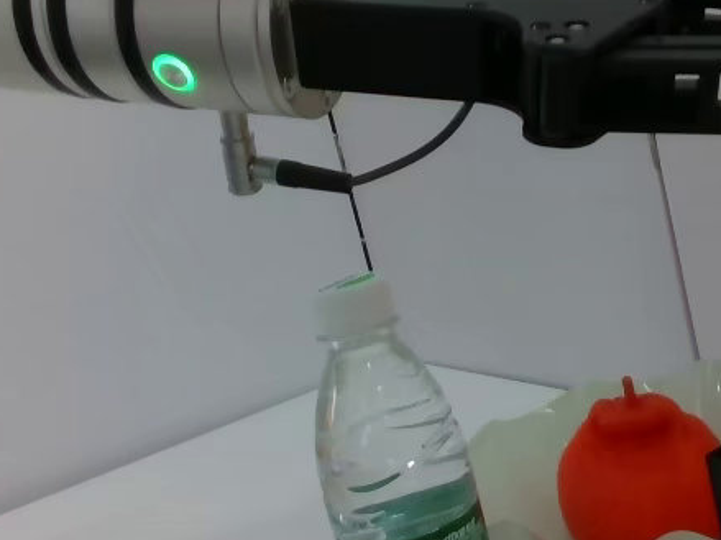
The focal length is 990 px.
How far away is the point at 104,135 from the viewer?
85.7 centimetres

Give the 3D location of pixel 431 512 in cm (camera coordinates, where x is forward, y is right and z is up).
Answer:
(37.1, 2.6, -9.1)

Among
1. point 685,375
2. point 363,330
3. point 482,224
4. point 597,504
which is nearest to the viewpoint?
point 363,330

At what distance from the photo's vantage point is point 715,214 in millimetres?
569

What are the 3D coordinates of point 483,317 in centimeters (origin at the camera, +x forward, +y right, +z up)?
(82.4, 10.3, -4.0)

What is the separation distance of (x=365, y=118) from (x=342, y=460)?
1.830ft

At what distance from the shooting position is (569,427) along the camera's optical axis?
547 millimetres

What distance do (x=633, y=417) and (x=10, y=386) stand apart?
55.6 centimetres

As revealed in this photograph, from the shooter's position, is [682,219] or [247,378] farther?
[247,378]

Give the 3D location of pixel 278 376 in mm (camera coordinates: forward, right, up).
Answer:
(933, -76, -99)

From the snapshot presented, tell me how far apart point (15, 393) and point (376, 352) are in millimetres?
548

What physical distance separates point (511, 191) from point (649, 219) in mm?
140

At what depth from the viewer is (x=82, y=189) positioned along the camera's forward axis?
85.2 centimetres

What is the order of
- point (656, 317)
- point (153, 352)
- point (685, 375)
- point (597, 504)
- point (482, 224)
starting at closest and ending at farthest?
point (597, 504) < point (685, 375) < point (656, 317) < point (482, 224) < point (153, 352)

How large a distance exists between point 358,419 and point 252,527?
1.003 ft

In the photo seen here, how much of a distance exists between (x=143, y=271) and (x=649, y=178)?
18.03 inches

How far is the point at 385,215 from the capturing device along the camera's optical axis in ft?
3.012

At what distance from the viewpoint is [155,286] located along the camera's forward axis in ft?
2.892

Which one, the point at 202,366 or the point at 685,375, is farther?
the point at 202,366

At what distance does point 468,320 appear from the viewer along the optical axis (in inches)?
33.24

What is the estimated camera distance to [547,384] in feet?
2.528

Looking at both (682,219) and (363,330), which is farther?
(682,219)

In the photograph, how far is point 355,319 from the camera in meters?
0.370
